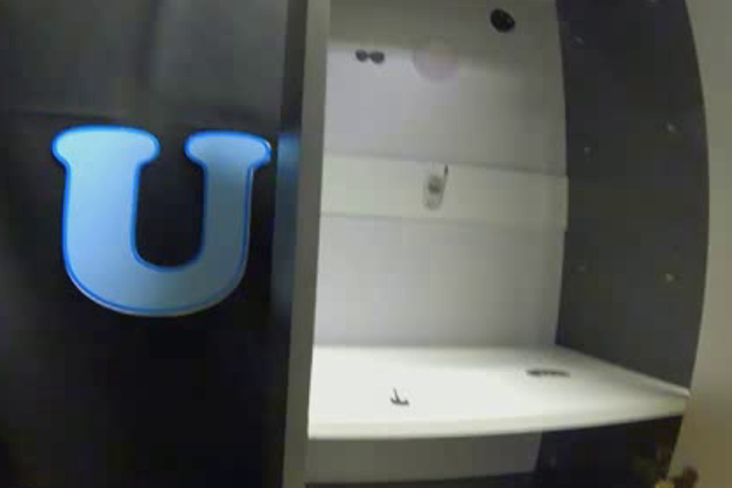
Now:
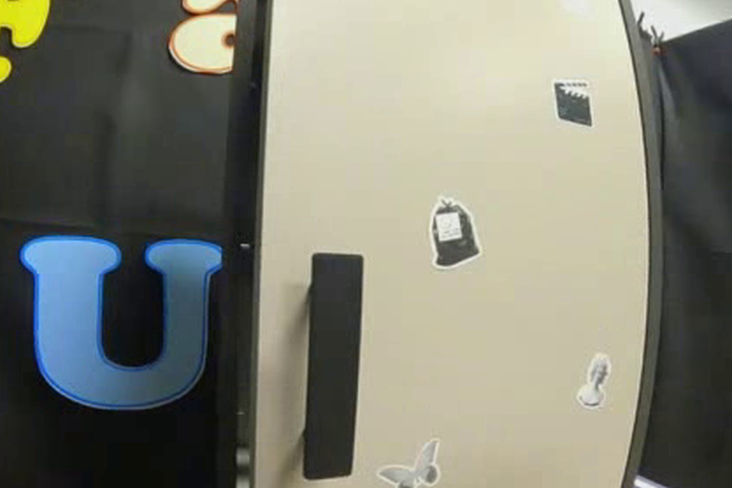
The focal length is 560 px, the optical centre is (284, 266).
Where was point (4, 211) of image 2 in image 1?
[37, 104]
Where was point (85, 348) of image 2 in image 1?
[117, 246]
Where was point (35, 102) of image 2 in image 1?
[75, 1]
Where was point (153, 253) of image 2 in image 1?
[194, 145]
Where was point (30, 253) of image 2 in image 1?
[63, 144]
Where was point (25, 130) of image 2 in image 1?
[62, 27]
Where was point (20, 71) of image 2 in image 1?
out of view
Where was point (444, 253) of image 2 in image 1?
moved
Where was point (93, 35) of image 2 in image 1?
out of view
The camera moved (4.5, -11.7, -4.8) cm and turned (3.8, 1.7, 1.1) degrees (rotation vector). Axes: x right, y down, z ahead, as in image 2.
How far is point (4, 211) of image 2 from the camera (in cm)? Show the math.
Match in image 1: (37, 104)
Lens distortion: too large to triangulate
Estimated depth ~ 81.3 cm
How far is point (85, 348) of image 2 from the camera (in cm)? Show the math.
Match in image 1: (117, 246)
Lens distortion: too large to triangulate
Estimated depth ~ 81.5 cm
